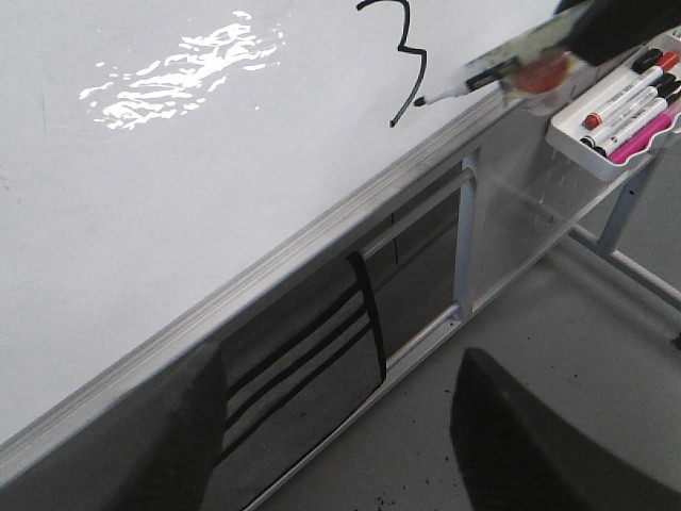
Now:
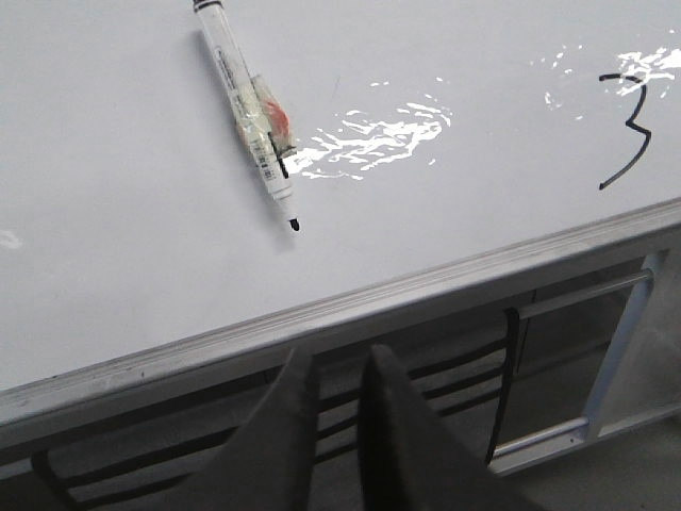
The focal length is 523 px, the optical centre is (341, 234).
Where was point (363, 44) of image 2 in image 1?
[57, 45]
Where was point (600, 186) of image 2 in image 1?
[391, 124]
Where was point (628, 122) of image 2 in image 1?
[400, 47]
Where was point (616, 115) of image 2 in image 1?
[386, 42]
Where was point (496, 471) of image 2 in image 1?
[394, 379]
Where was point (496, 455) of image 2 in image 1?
[389, 366]
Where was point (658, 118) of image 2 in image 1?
[428, 34]
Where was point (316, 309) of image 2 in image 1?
[128, 365]
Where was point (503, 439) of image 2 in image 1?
[392, 349]
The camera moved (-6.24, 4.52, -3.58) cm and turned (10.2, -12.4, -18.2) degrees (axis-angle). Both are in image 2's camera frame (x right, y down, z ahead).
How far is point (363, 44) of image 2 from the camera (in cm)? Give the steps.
In image 1: (57, 45)
Lens distortion: small
Corrected for the turn = (57, 45) rotated by (-10.2, 12.4, 18.2) degrees = (248, 102)
Shift in x = 248 - 363 = -115 px
Pixels from centre = 248 - 341 = -93 px
Depth = (focal length * move right - pixels from centre * move ahead) / shift = (523 * (-6.24) - (-93) * (-3.58)) / (-115) = (-3263.52 - 332.94) / (-115) = -3596.46 / (-115) = 31.3 cm
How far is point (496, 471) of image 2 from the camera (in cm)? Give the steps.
In image 1: (394, 379)
Lens distortion: small
Corrected for the turn = (394, 379) rotated by (-10.2, 12.4, 18.2) degrees = (449, 522)
Shift in y = 522 - 471 = 51 px
Pixels from centre = 522 - 234 = 288 px
Depth = (focal length * move down - pixels from centre * move ahead) / shift = (523 * 4.52 - 288 * (-3.58)) / 51 = (2363.96 - (-1031.04)) / 51 = 3395 / 51 = 66.6 cm
